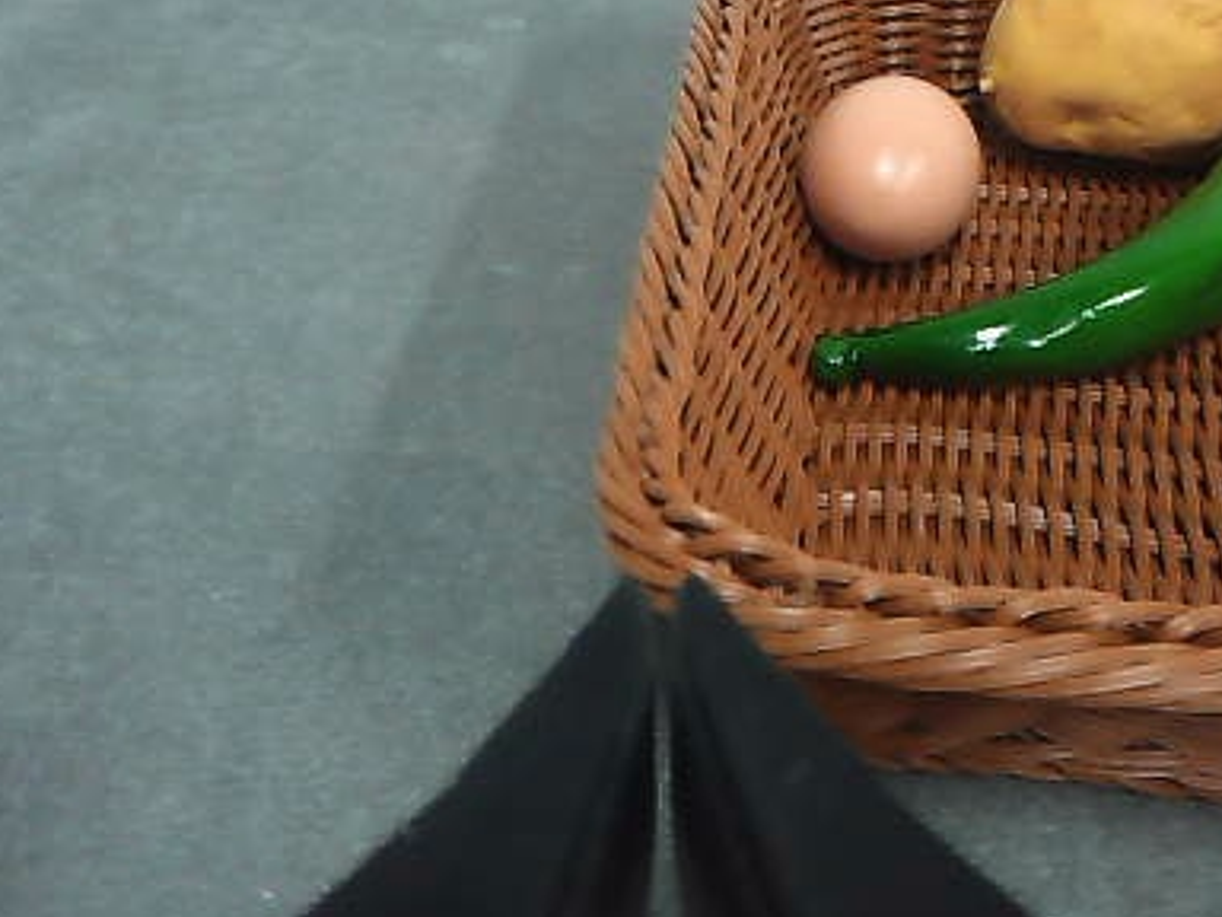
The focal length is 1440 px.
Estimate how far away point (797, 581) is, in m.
0.201
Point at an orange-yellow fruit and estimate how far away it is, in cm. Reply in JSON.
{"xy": [1156, 39], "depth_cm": 36.4}
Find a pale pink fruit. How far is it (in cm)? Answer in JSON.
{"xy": [892, 167], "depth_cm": 33.6}
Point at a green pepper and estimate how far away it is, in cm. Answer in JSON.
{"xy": [1121, 281], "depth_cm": 31.2}
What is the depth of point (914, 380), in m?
0.308
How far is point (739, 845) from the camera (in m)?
0.085
